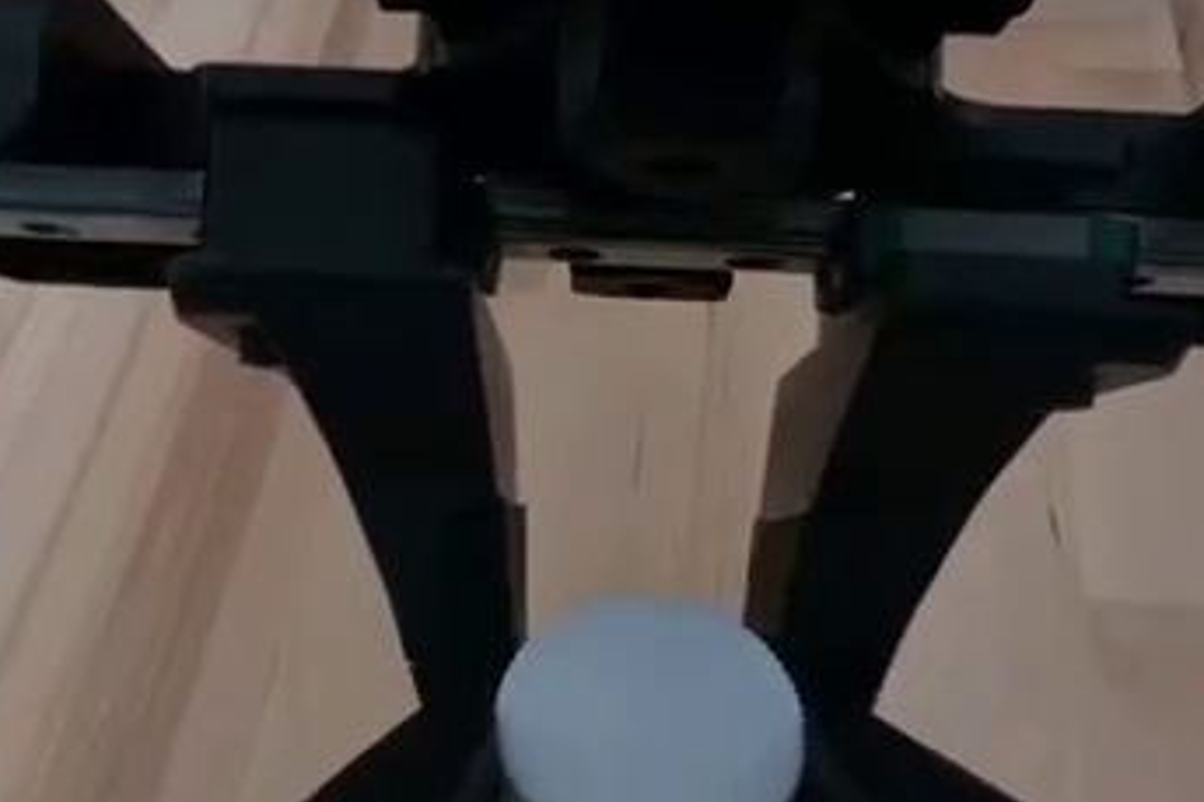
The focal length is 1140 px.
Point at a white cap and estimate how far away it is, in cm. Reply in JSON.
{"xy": [649, 698], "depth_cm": 9.7}
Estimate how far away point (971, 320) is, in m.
0.102
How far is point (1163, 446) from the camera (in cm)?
28.0
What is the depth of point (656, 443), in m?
0.292
